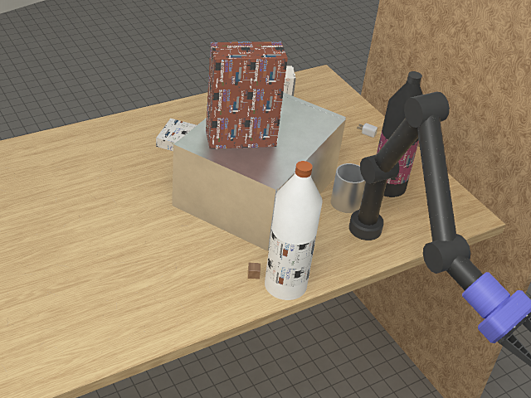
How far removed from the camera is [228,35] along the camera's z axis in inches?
167.13

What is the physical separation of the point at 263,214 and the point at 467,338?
3.305ft

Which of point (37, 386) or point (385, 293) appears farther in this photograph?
point (385, 293)

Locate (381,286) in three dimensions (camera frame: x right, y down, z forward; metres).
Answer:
(0.391, 0.296, 2.736)

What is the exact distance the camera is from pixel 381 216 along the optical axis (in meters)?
1.809

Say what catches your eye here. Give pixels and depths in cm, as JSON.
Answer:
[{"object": "charger", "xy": [368, 129], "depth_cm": 208.9}, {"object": "mug", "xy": [348, 188], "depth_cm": 181.7}]

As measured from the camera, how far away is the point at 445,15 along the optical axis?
6.918ft

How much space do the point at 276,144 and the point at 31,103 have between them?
2.181 meters

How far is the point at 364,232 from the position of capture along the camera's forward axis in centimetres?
177.8

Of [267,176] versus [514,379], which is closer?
[267,176]

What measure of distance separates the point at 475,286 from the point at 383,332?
1.421m

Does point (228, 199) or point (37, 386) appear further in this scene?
point (228, 199)

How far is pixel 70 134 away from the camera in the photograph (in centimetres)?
199.2

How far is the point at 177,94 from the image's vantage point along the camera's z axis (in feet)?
12.399

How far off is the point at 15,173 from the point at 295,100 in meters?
0.668

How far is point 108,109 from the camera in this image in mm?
3636

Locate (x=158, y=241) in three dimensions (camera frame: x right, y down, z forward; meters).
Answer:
(-0.230, 0.091, 1.733)

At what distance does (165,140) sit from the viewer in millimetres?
1965
